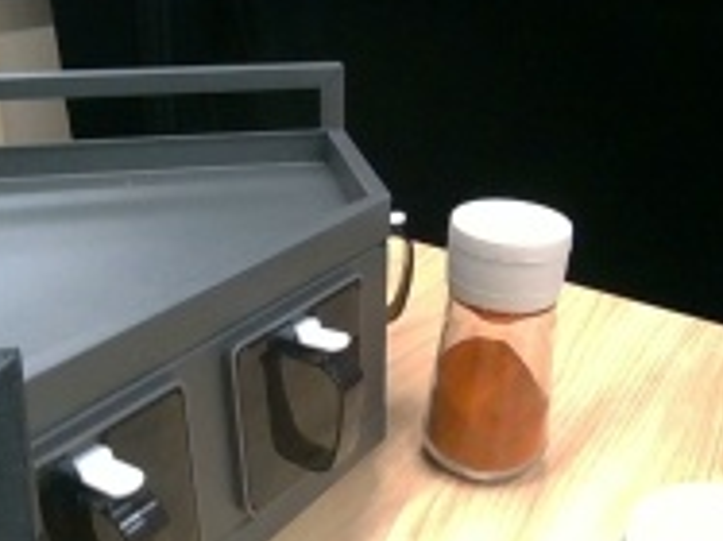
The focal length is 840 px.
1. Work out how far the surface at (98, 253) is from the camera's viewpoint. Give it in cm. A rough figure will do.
~37 centimeters.
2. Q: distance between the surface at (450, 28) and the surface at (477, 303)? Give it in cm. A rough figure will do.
~111 centimeters.
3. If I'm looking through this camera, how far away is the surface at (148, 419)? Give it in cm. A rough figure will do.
~27 centimeters.
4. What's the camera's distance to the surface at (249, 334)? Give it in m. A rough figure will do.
~0.31 meters.
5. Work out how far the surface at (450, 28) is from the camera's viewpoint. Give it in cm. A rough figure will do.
~142 centimeters.
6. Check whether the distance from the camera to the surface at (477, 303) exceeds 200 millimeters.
Yes.
